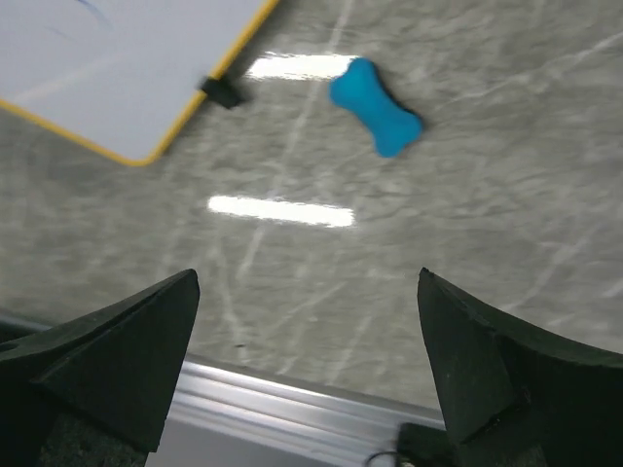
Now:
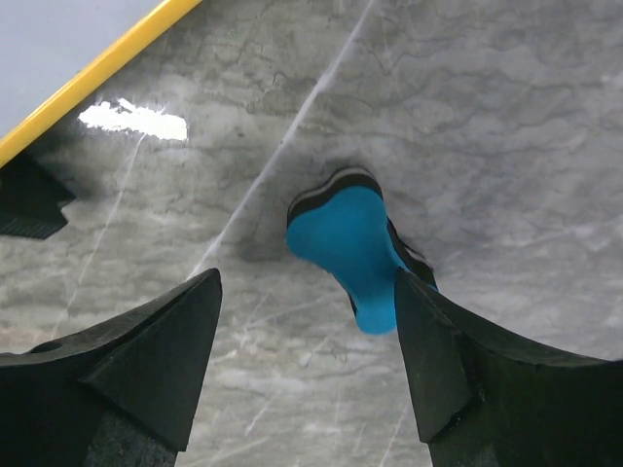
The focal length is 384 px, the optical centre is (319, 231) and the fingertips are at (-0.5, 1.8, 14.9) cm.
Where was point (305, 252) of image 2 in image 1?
[338, 98]
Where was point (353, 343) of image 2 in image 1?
[388, 187]
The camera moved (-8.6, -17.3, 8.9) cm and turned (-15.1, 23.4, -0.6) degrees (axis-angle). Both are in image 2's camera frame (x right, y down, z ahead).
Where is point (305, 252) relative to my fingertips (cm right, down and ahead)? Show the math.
Same point in image 1: (338, 98)
Lens distortion: small
Without the rotation = (338, 98) rotated by (15.1, -23.4, 0.6) degrees = (167, -47)
Parallax in y = -47 - 252 = -299 px
Pixels from centre = -47 - 231 = -278 px
Depth = (focal length * move down - pixels from centre * move ahead) / parallax = (384 * (-17.3) - (-278) * 8.9) / (-299) = (-6643.2 - (-2474.2)) / (-299) = -4169 / (-299) = 13.9 cm
Right of the camera = (x - centre x) * depth / focal length = (305 - 319) * 13.9 / 384 = -0.5 cm
Down from the camera = (y - centre y) * depth / focal length = (252 - 231) * 13.9 / 384 = 0.8 cm
Offset = (right, down, depth) - fingertips = (-0.5, 0.8, 13.9) - (-0.5, 1.8, 14.9) = (0.0, -1.0, -1.0) cm
Would the fingertips close on that exact spot? maybe
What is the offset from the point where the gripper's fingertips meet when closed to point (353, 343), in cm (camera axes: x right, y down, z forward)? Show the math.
Same point in image 1: (388, 187)
Lens distortion: small
Without the rotation = (388, 187) rotated by (15.1, -23.4, 0.6) degrees = (228, 76)
Parallax in y = 76 - 343 = -267 px
Pixels from centre = 76 - 231 = -155 px
Depth = (focal length * move down - pixels from centre * move ahead) / parallax = (384 * (-17.3) - (-155) * 8.9) / (-267) = (-6643.2 - (-1379.5)) / (-267) = -5263.7 / (-267) = 19.7 cm
Right of the camera = (x - centre x) * depth / focal length = (353 - 319) * 19.7 / 384 = 1.7 cm
Down from the camera = (y - centre y) * depth / focal length = (343 - 231) * 19.7 / 384 = 5.7 cm
Offset = (right, down, depth) - fingertips = (1.7, 5.7, 19.7) - (-0.5, 1.8, 14.9) = (2.2, 3.9, 4.8) cm
Would the fingertips close on that exact spot? no
